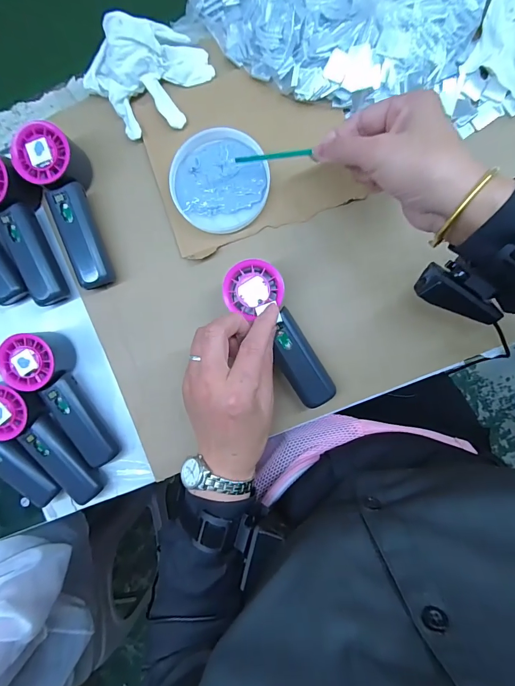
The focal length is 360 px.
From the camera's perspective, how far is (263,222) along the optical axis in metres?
0.38

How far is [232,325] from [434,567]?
204 millimetres

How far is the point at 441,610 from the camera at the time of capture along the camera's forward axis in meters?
0.18

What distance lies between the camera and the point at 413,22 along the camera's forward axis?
335 millimetres

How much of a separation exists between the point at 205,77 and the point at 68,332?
0.31 meters

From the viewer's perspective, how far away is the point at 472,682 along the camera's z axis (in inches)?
5.69

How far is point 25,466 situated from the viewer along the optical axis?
0.37 metres

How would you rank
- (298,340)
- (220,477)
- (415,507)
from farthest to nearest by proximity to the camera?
(298,340) → (220,477) → (415,507)

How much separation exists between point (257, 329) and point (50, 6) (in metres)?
0.50

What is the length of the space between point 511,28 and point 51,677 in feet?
3.21

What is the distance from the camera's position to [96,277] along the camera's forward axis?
1.199 feet

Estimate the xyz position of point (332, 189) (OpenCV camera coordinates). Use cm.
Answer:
(7.7, -15.8, 37.3)

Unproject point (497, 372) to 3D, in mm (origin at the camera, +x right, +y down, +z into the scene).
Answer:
(716, 89, 1090)

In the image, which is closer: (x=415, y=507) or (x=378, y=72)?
(x=415, y=507)

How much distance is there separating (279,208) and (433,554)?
1.058 ft

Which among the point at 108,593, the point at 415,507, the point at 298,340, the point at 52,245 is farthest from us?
the point at 108,593

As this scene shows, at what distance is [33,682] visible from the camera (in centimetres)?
48.6

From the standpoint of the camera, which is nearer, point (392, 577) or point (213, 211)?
point (392, 577)

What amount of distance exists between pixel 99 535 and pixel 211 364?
0.76 m

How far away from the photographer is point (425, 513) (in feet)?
0.73

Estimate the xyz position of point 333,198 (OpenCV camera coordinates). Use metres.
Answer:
(0.078, -0.149, 0.376)

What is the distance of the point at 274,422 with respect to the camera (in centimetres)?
38.7
